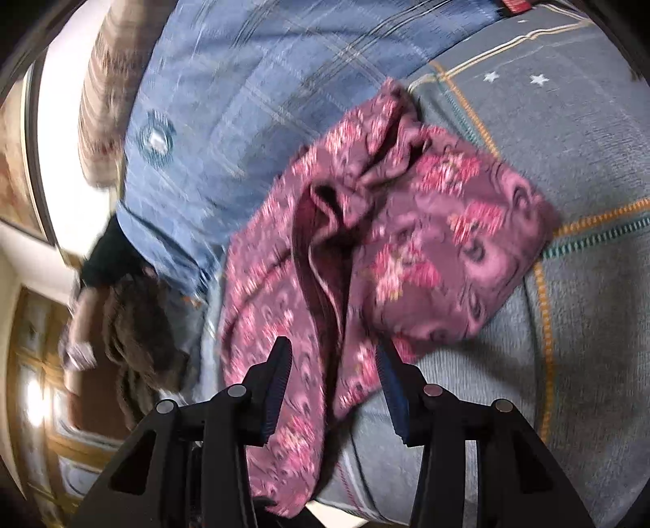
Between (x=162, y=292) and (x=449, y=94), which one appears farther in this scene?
(x=162, y=292)

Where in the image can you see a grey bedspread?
(588, 325)

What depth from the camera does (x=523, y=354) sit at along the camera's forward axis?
0.084 metres

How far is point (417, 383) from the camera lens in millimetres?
82

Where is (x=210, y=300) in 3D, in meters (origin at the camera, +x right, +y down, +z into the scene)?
(-0.284, 0.057, 0.564)

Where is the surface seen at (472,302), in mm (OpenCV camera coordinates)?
(71, 13, 106)

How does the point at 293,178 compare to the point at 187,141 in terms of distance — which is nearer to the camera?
the point at 293,178

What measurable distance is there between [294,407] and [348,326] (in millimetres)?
95

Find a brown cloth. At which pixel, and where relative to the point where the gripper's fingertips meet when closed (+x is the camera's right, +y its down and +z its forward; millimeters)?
[134,332], offset (-521, 115, 386)

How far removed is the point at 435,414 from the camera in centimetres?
6.3

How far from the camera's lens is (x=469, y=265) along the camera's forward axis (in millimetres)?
111

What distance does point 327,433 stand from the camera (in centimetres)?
17.5

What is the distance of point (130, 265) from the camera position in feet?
2.350

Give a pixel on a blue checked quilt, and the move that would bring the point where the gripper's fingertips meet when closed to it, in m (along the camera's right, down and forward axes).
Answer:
(264, 101), offset (-0.099, -0.312, 0.184)

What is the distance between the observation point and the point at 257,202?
471 mm

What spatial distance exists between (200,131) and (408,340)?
473 mm

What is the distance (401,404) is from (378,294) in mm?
85

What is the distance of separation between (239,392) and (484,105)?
226mm

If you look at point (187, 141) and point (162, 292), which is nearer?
point (187, 141)

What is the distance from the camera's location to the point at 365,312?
15.9cm
